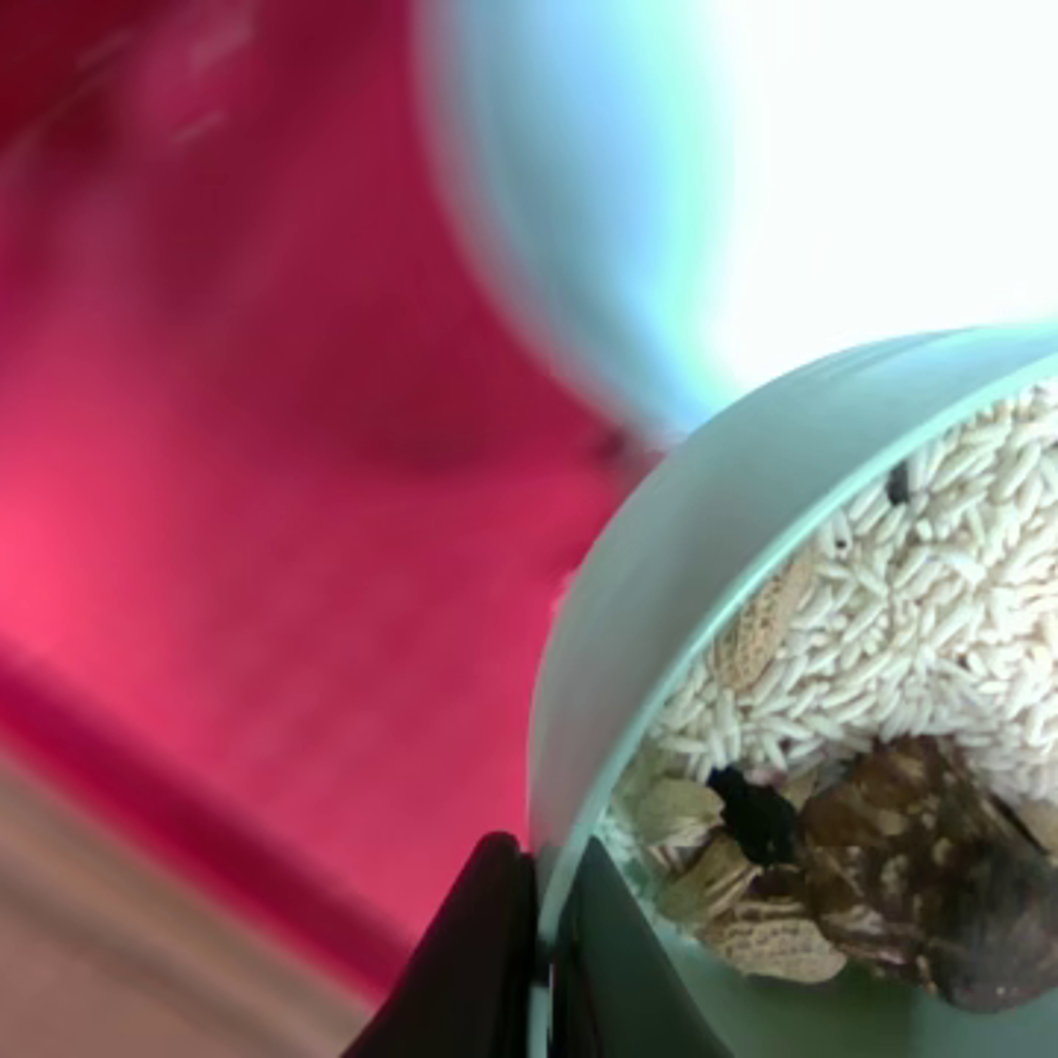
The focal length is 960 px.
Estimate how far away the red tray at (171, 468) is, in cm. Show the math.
Actual span ~ 16.6 cm
Edges: (9, 749), (426, 161)
Span in the image = sqrt((426 - 9)**2 + (749 - 161)**2) = 721 px
Distance from the camera = focal length * actual span / span in the image = 960 * 16.6 / 721 = 22.1 cm
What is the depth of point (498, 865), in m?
0.08
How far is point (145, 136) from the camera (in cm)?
20.4
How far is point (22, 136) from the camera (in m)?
0.20
